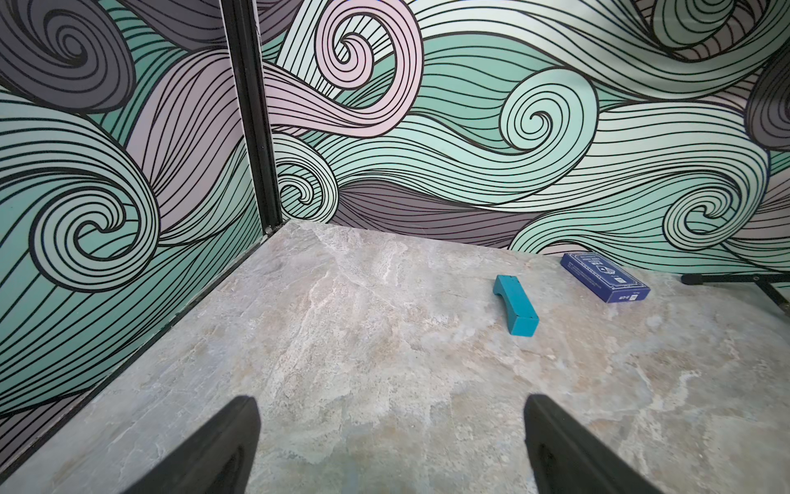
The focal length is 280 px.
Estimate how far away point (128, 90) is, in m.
0.269
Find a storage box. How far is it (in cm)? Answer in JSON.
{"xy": [615, 287], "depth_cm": 35.8}
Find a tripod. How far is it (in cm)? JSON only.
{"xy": [706, 278], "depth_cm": 39.5}
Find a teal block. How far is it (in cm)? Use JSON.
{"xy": [522, 318], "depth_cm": 29.4}
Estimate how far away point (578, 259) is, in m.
0.411
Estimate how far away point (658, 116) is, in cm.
38.7
